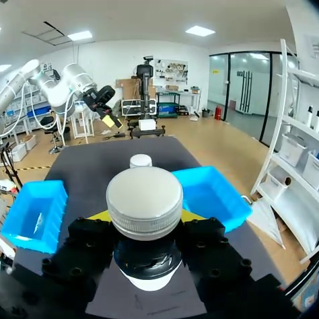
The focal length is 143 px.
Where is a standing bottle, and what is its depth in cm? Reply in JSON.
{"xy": [141, 160], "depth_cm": 25.5}
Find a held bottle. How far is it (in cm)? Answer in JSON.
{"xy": [145, 202], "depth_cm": 7.1}
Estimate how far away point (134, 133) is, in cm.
256.4
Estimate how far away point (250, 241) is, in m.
0.27
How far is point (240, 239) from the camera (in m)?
0.28
